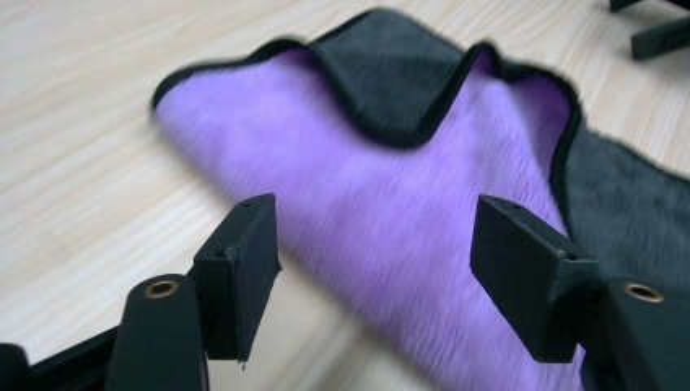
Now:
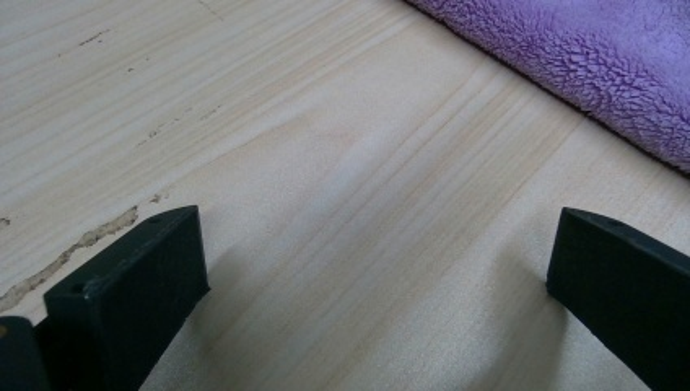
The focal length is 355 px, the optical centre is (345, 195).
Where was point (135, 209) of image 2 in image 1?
out of view
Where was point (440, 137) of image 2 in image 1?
out of view
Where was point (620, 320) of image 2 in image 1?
on the gripper
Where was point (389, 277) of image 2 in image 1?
out of view
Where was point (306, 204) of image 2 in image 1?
out of view
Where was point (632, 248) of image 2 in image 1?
on the gripper
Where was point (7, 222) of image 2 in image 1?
out of view
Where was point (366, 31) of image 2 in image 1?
hidden
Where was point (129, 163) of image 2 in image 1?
out of view
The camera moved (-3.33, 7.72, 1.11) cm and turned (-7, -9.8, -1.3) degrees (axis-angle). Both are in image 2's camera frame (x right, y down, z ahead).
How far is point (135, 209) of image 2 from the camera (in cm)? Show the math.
Same point in image 1: out of view, so can't triangulate
Estimated depth ≈ 10.9 cm
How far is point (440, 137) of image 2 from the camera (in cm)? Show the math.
Same point in image 1: out of view, so can't triangulate
Estimated depth ≈ 12.1 cm
